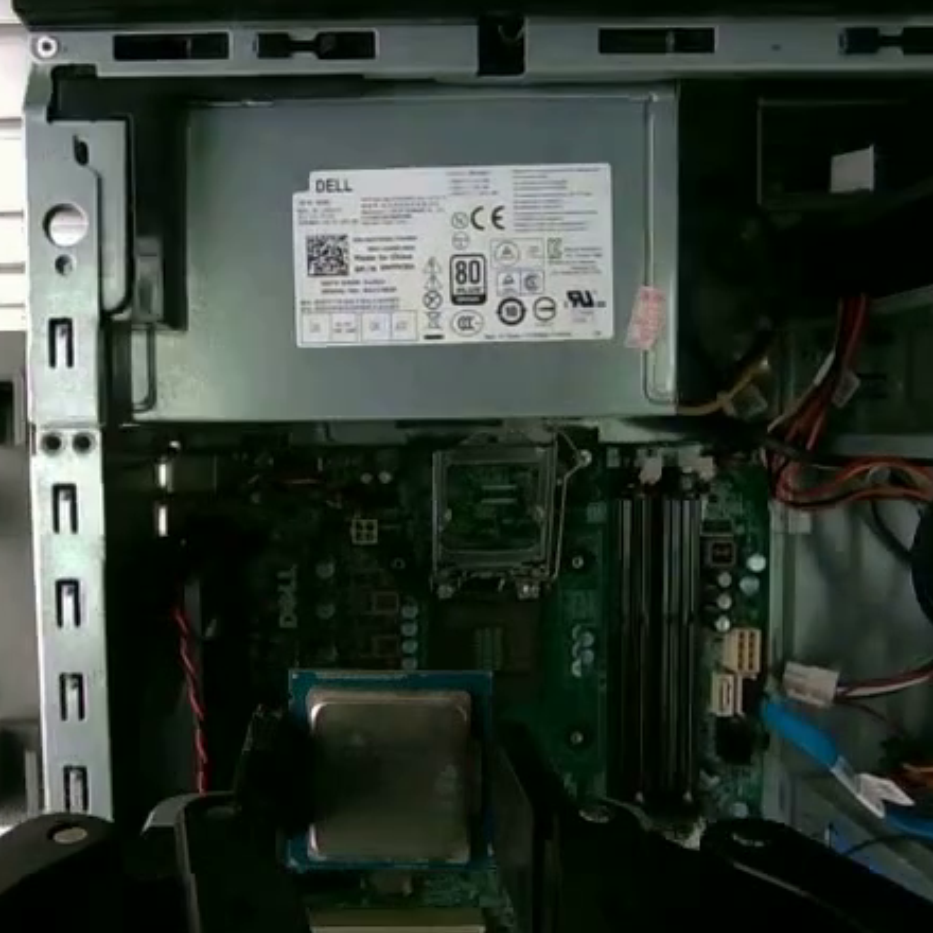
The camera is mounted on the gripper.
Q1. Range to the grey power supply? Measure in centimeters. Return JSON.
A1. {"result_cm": 20.5}

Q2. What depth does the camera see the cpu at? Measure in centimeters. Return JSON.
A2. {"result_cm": 15.3}

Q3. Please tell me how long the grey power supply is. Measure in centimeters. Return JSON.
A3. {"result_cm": 11.9}

